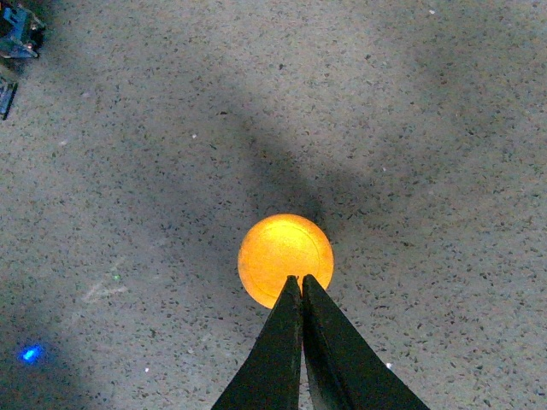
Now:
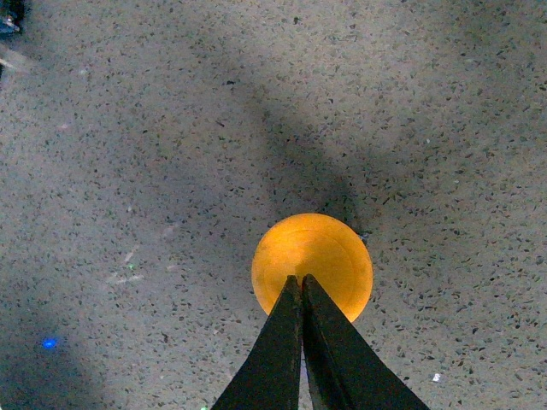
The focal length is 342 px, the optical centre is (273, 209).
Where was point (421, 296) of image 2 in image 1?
[377, 297]
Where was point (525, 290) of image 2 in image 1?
[458, 292]
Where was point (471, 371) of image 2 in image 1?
[416, 361]
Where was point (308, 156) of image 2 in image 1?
[287, 177]
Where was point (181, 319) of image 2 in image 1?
[169, 316]
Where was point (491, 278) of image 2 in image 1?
[432, 282]
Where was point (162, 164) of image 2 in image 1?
[160, 178]
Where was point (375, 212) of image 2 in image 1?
[340, 225]
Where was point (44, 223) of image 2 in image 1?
[44, 227]
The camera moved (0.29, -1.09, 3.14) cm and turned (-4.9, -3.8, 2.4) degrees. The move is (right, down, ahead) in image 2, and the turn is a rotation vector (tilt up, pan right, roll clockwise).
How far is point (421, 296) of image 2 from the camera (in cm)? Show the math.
Match in image 1: (377, 297)
Lens distortion: small
Without the rotation = (377, 297) rotated by (4.9, 3.8, -2.4) degrees = (403, 263)
Shift in y = 263 - 296 = -33 px
Pixels from centre = 263 - 209 = 54 px
Depth = (focal length · move down - pixels from centre · move ahead) / shift = (342 · (-1.09) - 54 · 3.14) / (-33) = (-372.78 - 169.56) / (-33) = -542.34 / (-33) = 16.4 cm
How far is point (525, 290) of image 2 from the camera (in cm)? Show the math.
Match in image 1: (458, 292)
Lens distortion: small
Without the rotation = (458, 292) rotated by (4.9, 3.8, -2.4) degrees = (488, 256)
Shift in x = 488 - 525 = -37 px
Pixels from centre = 488 - 273 = 215 px
Depth = (focal length · move right - pixels from centre · move ahead) / shift = (342 · 0.29 - 215 · 3.14) / (-37) = (99.18 - 675.1) / (-37) = -575.92 / (-37) = 15.6 cm
